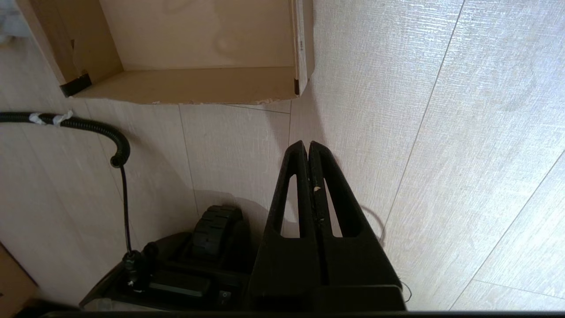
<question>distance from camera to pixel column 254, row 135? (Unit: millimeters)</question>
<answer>512 millimeters</answer>
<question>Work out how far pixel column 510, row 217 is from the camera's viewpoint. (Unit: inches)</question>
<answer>18.7 inches</answer>
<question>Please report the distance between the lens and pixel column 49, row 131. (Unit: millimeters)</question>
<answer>611 millimeters</answer>
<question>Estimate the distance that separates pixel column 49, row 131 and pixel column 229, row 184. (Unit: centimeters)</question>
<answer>41.4 centimeters</answer>
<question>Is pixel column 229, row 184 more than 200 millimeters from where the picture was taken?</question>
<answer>Yes</answer>
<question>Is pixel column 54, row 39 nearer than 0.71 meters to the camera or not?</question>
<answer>Yes</answer>
